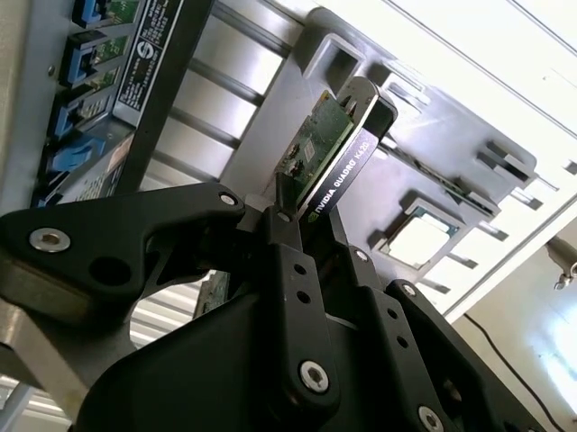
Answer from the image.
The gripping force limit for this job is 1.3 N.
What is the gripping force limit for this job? The gripping force limit is 1.3 N.
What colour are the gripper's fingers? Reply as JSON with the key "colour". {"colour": "black"}
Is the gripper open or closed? The gripper is closed around a graphics card.
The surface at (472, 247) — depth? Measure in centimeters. 34.0
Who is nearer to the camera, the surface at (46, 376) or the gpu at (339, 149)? surface at (46, 376)
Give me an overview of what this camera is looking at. The view looks onto a tray with shaped slots for computer parts, including a square chip and an NVIDIA Quadro K620 graphics card. The tray sits on a ribbed metal surface. Part of a piece of computer equipment with a printed label shows in the upper left.
